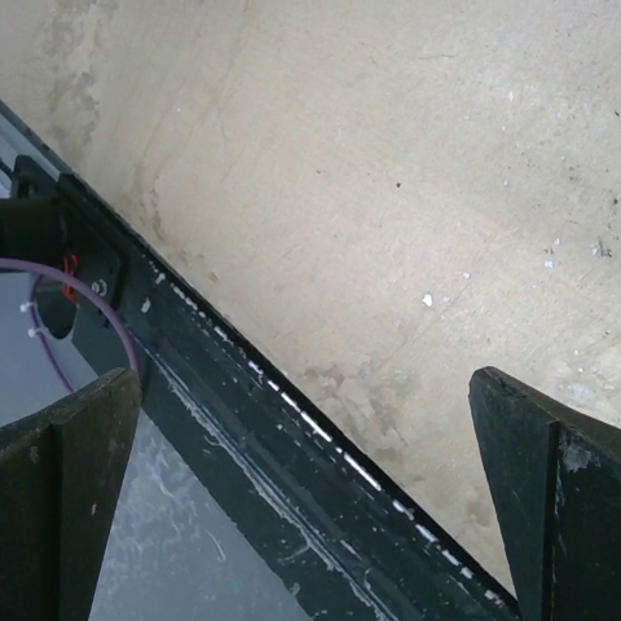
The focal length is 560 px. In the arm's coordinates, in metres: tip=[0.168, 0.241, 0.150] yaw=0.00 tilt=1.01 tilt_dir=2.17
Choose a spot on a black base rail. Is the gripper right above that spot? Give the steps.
Black base rail: at (242, 390)
Going straight down, the gripper lands at: (511, 325)
Gap right in the picture ≈ -0.178 m
Gap up in the picture ≈ -0.058 m
Picture right, in the arm's axes = (cos(yaw), sin(yaw)) = (cos(0.00), sin(0.00)) = (1.000, 0.000)
Picture up, in the arm's axes = (-sin(yaw), cos(yaw)) = (0.000, 1.000)
Move = gap right * picture right + gap up * picture up = -0.178 * (1.000, 0.000) + (-0.058) * (0.000, 1.000) = (-0.178, -0.058) m
Goal = tip + move = (0.168, 0.241) + (-0.178, -0.058) = (-0.010, 0.183) m
Distance to move = sqrt((-0.178)^2 + (-0.058)^2) = 0.187 m
Lined up (within 0.02 m)? 0.187 >= 0.02, so no
